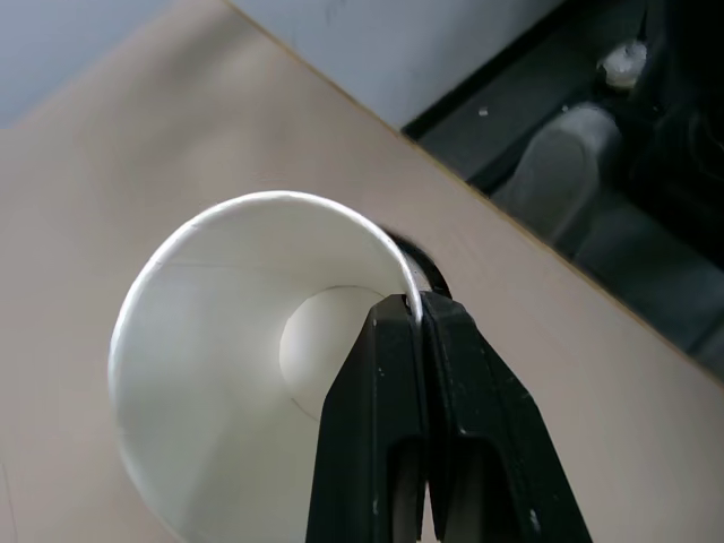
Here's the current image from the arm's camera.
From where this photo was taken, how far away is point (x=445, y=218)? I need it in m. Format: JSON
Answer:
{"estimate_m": 0.302}
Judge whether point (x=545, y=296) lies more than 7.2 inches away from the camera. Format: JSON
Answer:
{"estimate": true}
